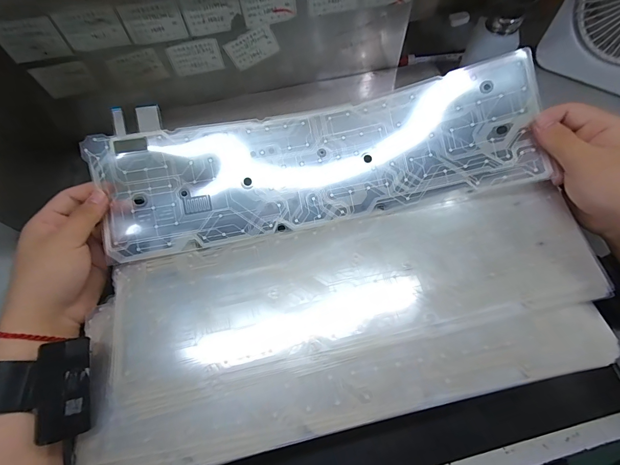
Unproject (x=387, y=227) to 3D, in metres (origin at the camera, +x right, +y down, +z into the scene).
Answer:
(0.077, -0.005, 0.312)

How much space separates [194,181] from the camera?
31.6 centimetres

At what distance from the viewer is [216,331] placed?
0.28 meters

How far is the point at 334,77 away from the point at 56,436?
1.537 ft

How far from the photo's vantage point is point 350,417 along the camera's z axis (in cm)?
24.6

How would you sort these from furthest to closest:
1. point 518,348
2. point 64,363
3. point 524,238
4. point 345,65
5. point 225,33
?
point 345,65
point 225,33
point 524,238
point 518,348
point 64,363

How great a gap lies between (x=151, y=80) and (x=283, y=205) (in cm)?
24.7

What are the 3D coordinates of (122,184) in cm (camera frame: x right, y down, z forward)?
(-18.2, -4.7, 30.7)

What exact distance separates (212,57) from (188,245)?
9.28 inches

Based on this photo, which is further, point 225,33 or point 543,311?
point 225,33

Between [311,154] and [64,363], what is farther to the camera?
[311,154]

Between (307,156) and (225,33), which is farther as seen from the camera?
(225,33)

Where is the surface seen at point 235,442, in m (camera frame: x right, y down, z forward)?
(-0.057, 0.162, 0.242)

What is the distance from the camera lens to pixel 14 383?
23.6 cm

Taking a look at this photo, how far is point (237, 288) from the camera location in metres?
0.29

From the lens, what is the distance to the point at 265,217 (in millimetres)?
319

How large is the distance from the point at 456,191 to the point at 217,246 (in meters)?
0.24

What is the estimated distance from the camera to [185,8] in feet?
1.08

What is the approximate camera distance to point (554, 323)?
0.889 ft

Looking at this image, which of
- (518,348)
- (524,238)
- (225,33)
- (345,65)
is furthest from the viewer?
(345,65)

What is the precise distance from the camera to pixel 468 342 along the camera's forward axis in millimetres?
265

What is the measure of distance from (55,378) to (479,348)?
33.0 cm

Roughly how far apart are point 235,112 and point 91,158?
0.19 meters
